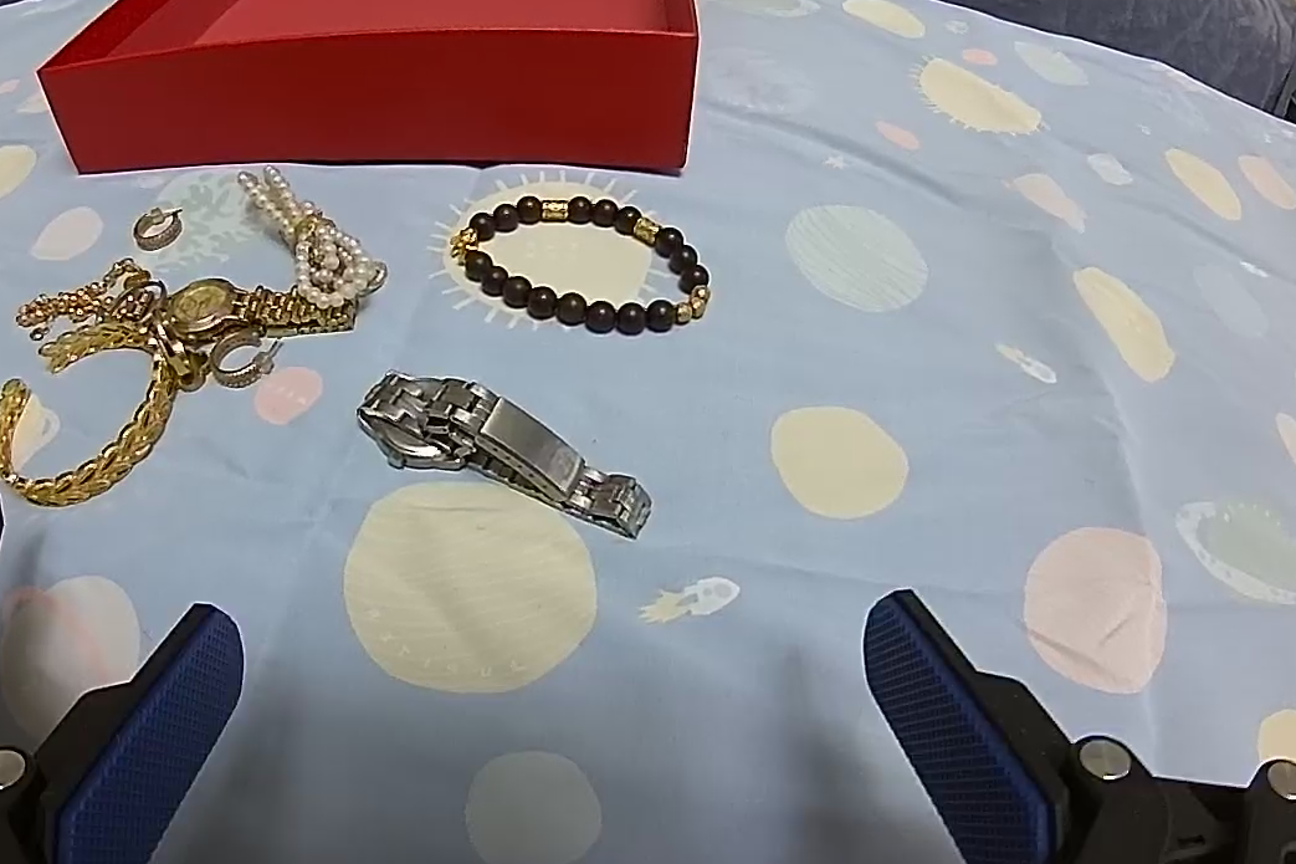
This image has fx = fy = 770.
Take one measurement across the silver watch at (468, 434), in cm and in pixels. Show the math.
True size ≈ 7.0 cm
Edges: (362, 402), (644, 488)
Size in pixels = √((644 − 362)² + (488 − 402)²) = 295 px
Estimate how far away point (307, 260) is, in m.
0.208
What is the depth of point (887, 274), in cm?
21.9
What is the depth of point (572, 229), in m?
0.232
